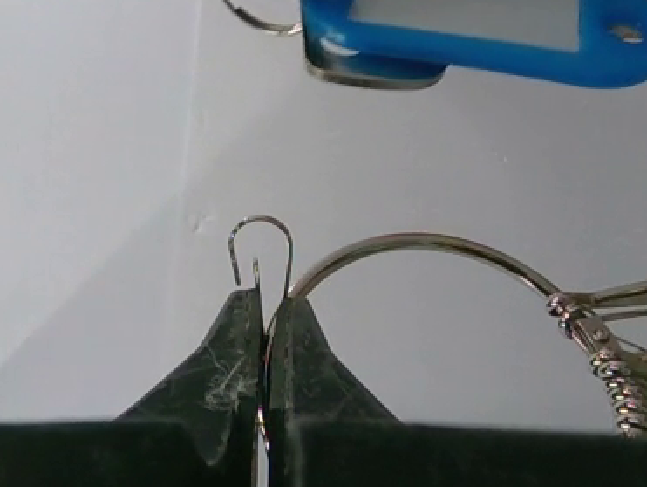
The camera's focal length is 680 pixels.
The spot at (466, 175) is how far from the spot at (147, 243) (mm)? about 384 mm
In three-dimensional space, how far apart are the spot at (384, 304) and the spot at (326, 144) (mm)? about 201 mm
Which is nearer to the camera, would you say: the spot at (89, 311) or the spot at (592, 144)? the spot at (592, 144)
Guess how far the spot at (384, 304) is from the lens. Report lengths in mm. about 812 mm
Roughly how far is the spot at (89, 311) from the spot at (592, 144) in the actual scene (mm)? about 627 mm
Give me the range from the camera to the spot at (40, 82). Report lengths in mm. about 774 mm
